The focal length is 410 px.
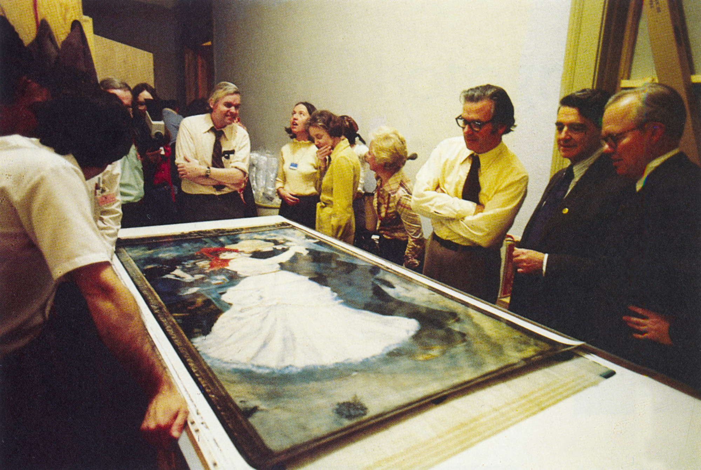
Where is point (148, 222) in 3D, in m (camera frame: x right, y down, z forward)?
(-1.51, -0.09, 3.09)

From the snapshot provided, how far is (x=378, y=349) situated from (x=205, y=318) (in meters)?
0.55

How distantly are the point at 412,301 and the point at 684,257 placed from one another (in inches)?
31.8

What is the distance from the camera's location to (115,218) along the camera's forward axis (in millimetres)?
1938

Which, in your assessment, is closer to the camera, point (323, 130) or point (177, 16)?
point (323, 130)

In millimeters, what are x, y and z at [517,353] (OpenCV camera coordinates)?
(458, 326, 1133)

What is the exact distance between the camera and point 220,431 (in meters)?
0.80

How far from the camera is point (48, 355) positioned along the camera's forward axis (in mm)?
1041

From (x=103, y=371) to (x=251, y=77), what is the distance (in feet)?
17.6

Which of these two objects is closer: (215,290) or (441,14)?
(215,290)

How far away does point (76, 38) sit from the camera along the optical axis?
85.6 inches

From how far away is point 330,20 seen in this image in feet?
14.4

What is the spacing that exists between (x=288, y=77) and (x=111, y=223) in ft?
12.8

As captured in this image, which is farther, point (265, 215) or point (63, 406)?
point (265, 215)

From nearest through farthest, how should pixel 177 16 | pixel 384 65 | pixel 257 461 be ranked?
pixel 257 461, pixel 384 65, pixel 177 16

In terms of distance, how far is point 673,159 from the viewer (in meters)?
1.27

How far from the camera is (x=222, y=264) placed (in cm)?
180

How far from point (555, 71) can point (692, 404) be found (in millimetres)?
2137

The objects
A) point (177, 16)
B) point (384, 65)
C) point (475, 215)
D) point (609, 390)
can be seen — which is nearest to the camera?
point (609, 390)

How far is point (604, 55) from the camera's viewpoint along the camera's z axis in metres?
2.24

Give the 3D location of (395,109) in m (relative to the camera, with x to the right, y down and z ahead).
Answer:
(0.40, -1.13, 3.71)

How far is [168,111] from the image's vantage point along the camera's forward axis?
4035 mm

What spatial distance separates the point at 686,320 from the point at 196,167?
271 centimetres
